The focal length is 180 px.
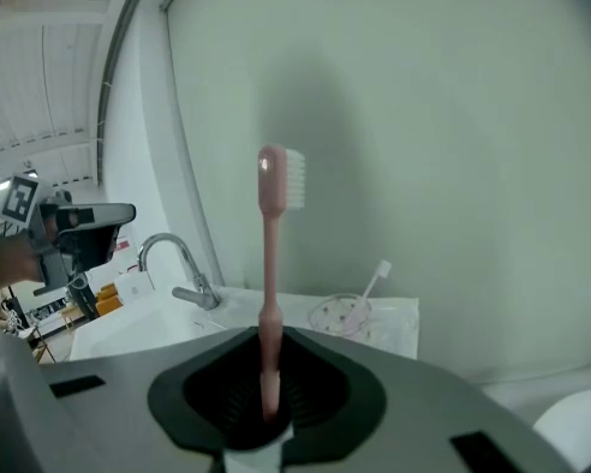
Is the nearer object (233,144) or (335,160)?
(335,160)

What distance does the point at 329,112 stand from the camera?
35.5 centimetres

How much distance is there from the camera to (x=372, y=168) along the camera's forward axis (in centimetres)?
35.1

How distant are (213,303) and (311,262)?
0.31m

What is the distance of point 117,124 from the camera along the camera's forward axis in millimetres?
842

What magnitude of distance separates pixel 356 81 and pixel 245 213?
1.549 feet

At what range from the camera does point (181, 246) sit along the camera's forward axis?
0.43 metres

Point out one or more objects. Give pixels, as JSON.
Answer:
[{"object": "pink toothbrush", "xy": [270, 281]}, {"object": "white toothbrush", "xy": [383, 268]}]

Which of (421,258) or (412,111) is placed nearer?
(412,111)

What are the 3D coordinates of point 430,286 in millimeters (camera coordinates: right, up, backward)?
(297, -106, -350)

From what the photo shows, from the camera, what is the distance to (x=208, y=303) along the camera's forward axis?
46.6 centimetres

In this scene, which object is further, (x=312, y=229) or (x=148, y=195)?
(x=148, y=195)

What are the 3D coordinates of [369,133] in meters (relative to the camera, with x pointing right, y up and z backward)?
(0.153, 0.205, -0.332)

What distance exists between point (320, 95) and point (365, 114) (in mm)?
114

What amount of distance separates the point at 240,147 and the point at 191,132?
332 mm

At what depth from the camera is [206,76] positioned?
1.628 feet

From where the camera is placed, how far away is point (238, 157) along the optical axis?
528 mm

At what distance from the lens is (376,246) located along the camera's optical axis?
0.40 meters
